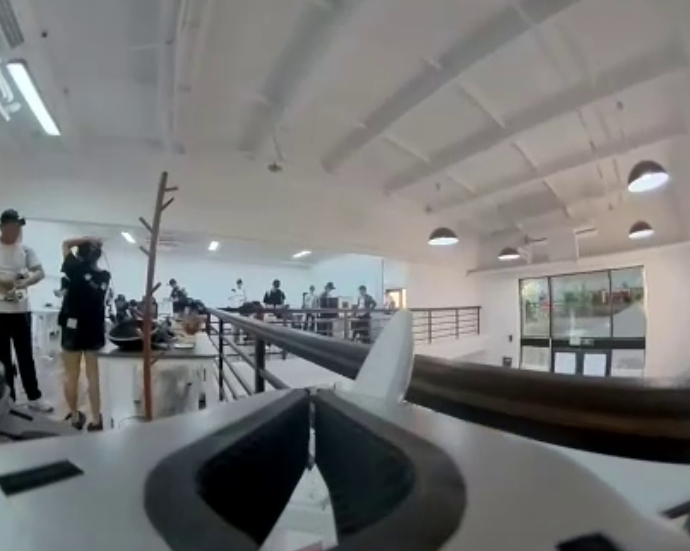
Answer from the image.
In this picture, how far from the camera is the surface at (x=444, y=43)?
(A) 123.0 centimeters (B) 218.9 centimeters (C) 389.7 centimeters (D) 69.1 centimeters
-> (B) 218.9 centimeters
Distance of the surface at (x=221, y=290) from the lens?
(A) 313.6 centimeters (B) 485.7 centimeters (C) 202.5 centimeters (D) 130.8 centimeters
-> (B) 485.7 centimeters
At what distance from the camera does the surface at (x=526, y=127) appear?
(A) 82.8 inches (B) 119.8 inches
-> (B) 119.8 inches
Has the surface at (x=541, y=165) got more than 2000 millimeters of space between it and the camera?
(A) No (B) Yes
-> (B) Yes
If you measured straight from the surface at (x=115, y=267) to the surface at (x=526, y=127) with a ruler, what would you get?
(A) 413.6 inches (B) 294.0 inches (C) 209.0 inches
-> (B) 294.0 inches
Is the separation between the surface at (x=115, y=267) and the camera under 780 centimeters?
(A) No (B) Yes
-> (B) Yes
